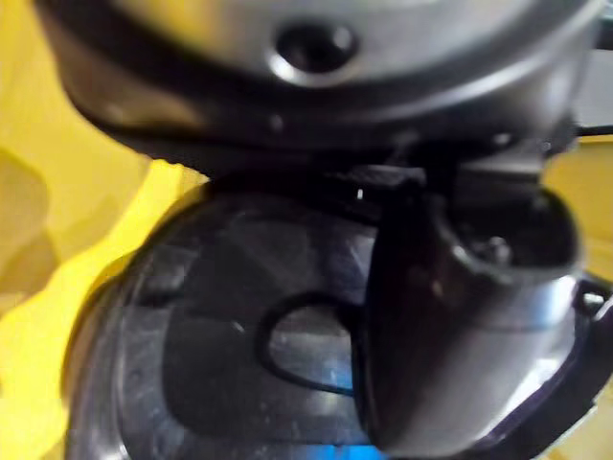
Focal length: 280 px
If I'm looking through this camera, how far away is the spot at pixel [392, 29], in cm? Its depth is about 3.9 cm.
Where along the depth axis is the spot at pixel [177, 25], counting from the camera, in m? Approximately 0.041 m.
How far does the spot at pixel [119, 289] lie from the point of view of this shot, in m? About 0.082 m from the camera.
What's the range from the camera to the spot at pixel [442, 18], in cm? Around 3.8 cm.
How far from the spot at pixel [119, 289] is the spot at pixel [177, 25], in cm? roughly 7.1 cm
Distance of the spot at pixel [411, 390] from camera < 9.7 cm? Yes
